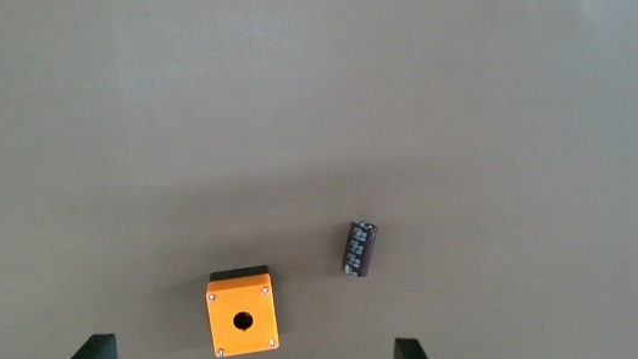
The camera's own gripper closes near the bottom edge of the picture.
How far left or right should I steer the arm to line up with the orange cube located at column 240, row 313?
Answer:
1.7 inches to the left
How far must you still advance to be level with the orange cube located at column 240, row 313?
Answer:
approx. 14.0 inches
